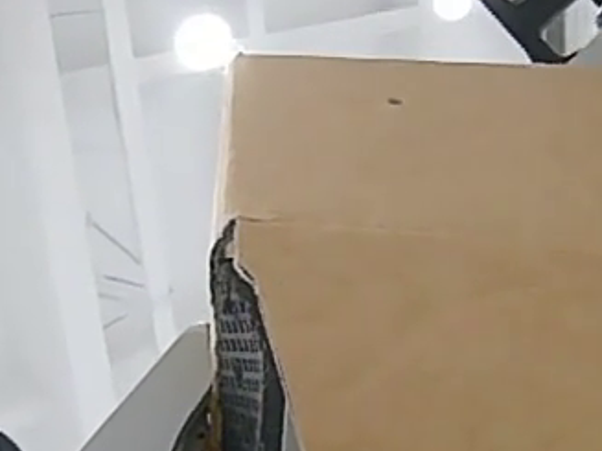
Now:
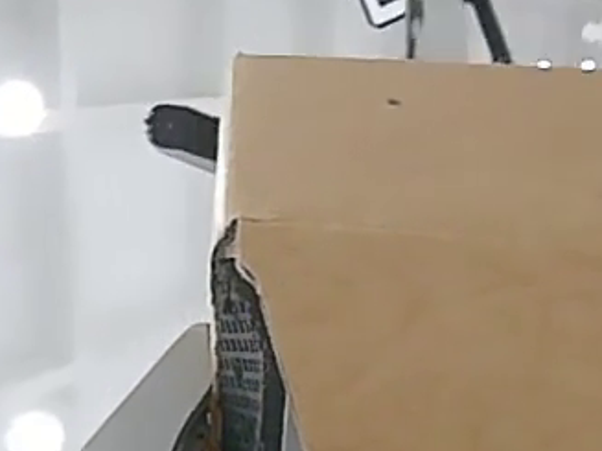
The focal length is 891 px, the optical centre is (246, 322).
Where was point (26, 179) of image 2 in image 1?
[218, 112]
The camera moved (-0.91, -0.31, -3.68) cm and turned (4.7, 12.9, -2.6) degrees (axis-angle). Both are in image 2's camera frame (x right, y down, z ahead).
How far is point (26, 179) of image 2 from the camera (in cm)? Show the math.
Same point in image 1: (218, 112)
Lens distortion: small
Corrected for the turn = (218, 112) rotated by (-4.7, -12.9, 2.6) degrees = (23, 177)
Shift in x = 23 - 26 = -3 px, too small to triangulate
Estimated depth ≈ 408.5 cm
